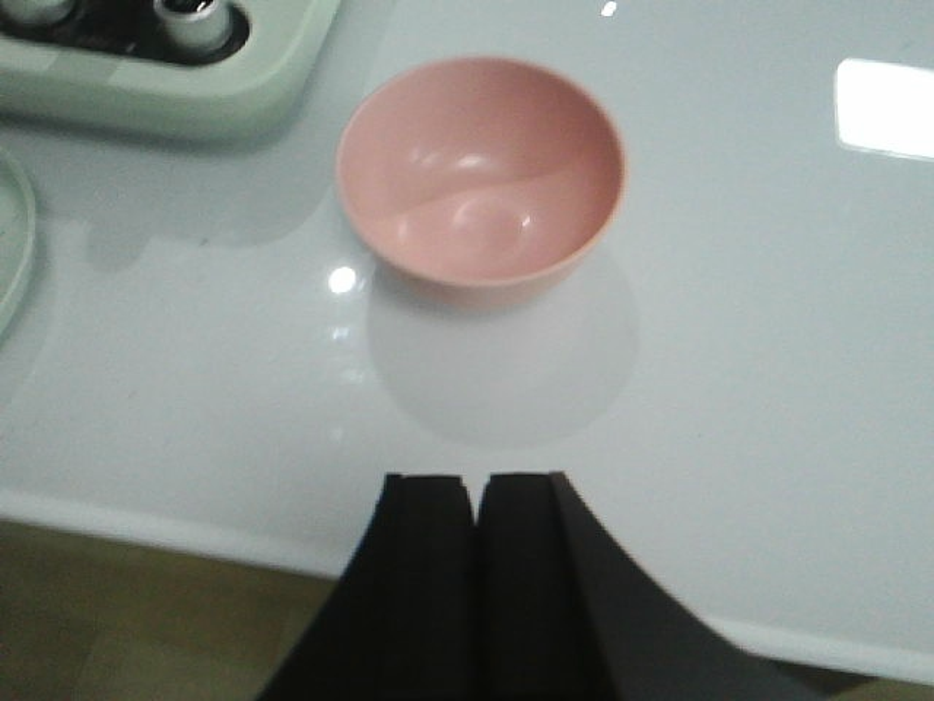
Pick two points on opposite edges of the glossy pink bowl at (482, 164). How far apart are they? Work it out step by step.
True size ≈ 12.8 cm
Opposite edges: (372, 94), (585, 250)
Size in the image = √((585 - 372)² + (250 - 94)²) = 264 px
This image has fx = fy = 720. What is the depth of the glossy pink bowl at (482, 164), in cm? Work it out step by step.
Depth = focal length × true size / size in the image = 720 × 12.8 / 264 = 34.9 cm
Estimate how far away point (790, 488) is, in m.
0.321
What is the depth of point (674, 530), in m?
0.310
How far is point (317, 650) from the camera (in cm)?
7.3
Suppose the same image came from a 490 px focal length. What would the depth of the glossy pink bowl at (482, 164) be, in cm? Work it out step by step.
Depth = focal length × true size / size in the image = 490 × 12.8 / 264 = 23.8 cm
